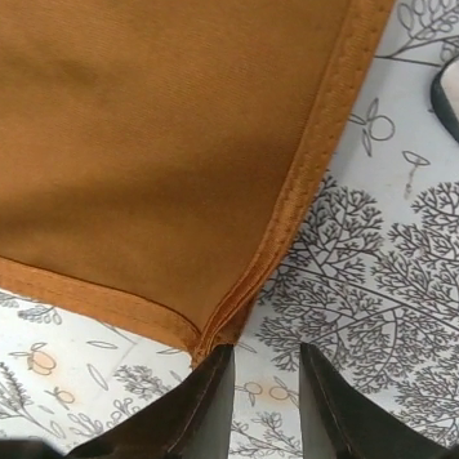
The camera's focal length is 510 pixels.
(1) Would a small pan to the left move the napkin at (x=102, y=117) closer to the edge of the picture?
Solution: no
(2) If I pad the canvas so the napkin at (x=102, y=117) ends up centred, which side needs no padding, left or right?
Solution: right
